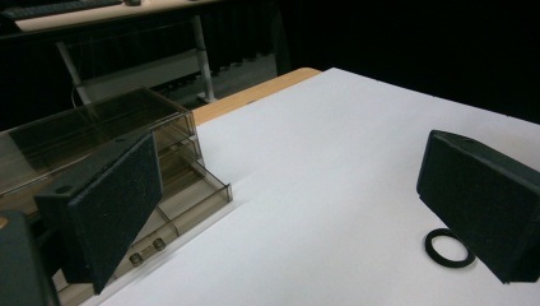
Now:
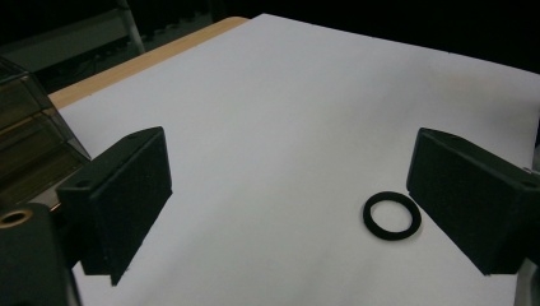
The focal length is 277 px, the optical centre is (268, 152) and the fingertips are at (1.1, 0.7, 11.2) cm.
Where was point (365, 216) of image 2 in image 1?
[427, 245]
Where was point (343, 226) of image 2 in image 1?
[408, 250]
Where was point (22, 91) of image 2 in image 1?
[183, 124]
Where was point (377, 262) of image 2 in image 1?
[437, 282]
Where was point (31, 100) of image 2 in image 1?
[186, 130]
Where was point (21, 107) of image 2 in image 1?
[178, 134]
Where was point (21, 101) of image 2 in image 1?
[179, 130]
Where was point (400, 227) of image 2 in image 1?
[457, 258]
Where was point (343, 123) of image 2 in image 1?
[406, 169]
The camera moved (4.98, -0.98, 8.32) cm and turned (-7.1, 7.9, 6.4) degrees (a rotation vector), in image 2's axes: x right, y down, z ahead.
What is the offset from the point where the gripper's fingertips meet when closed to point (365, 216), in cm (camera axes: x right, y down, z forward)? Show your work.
Match in image 1: (427, 245)
Lens distortion: small
With the camera's turn undone = (427, 245) rotated by (7.1, -7.9, -6.4) degrees = (383, 189)
Disparity in y = 189 - 216 = -27 px
Pixels from centre = 189 - 152 = 37 px
Depth = (focal length * move down - pixels from centre * move ahead) / disparity = (277 * (-0.98) - 37 * 8.32) / (-27) = (-271.46 - 307.84) / (-27) = -579.3 / (-27) = 21.5 cm
Right of the camera = (x - centre x) * depth / focal length = (365 - 268) * 21.5 / 277 = 7.5 cm
Down from the camera = (y - centre y) * depth / focal length = (216 - 152) * 21.5 / 277 = 5.0 cm
From the fingertips = (right, down, depth) - fingertips = (7.5, 5.0, 21.5) - (1.1, 0.7, 11.2) = (6.4, 4.3, 10.3) cm
Would closing now pinch that exact spot? no
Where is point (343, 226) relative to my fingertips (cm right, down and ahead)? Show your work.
Match in image 1: (408, 250)
Lens distortion: small
With the camera's turn undone = (408, 250) rotated by (7.1, -7.9, -6.4) degrees = (367, 196)
Disparity in y = 196 - 226 = -30 px
Pixels from centre = 196 - 152 = 44 px
Depth = (focal length * move down - pixels from centre * move ahead) / disparity = (277 * (-0.98) - 44 * 8.32) / (-30) = (-271.46 - 366.08) / (-30) = -637.54 / (-30) = 21.3 cm
Right of the camera = (x - centre x) * depth / focal length = (343 - 268) * 21.3 / 277 = 5.8 cm
Down from the camera = (y - centre y) * depth / focal length = (226 - 152) * 21.3 / 277 = 5.7 cm
From the fingertips = (right, down, depth) - fingertips = (5.8, 5.7, 21.3) - (1.1, 0.7, 11.2) = (4.7, 5.0, 10.1) cm
Would closing now pinch that exact spot? no
